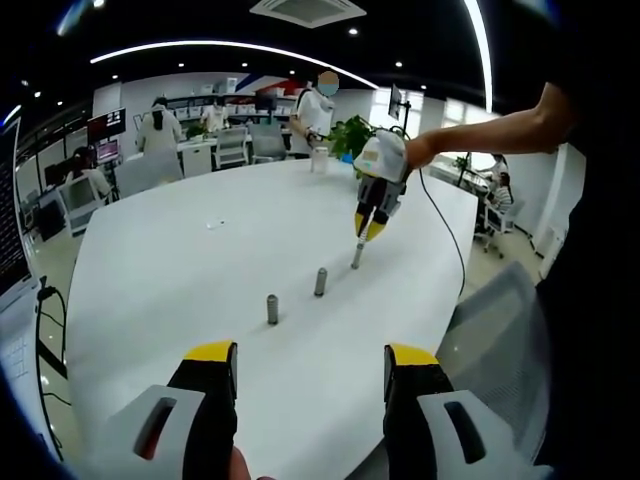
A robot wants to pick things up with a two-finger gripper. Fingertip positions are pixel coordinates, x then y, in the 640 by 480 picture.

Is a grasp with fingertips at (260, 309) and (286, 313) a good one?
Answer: Yes

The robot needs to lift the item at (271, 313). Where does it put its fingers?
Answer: [[257, 323], [286, 301]]

